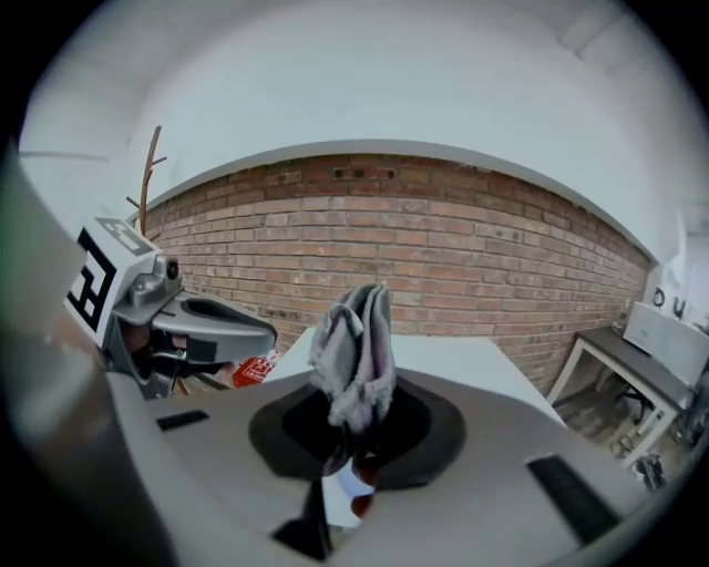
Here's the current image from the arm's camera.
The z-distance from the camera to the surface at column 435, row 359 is 51 cm.
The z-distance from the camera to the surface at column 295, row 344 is 58 cm.
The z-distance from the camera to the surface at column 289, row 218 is 63 cm.
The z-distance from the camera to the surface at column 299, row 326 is 72 cm.
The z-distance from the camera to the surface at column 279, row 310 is 72 cm.
